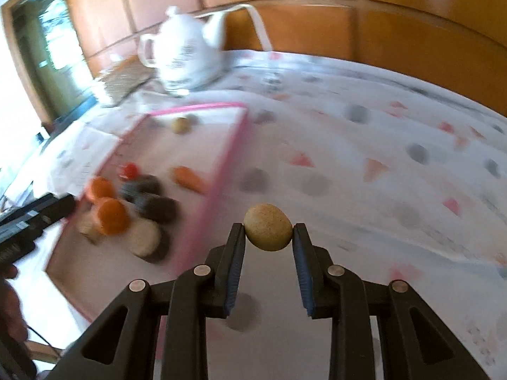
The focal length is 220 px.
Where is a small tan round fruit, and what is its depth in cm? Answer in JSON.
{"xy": [268, 226], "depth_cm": 11.1}
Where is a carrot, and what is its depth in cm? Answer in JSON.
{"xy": [183, 175], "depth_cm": 21.7}
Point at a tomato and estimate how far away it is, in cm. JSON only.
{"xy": [129, 171], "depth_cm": 23.1}
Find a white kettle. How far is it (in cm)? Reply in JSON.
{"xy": [187, 47], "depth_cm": 34.9}
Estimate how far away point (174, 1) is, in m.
0.434
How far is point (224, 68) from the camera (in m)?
0.449
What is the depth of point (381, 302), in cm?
6.2
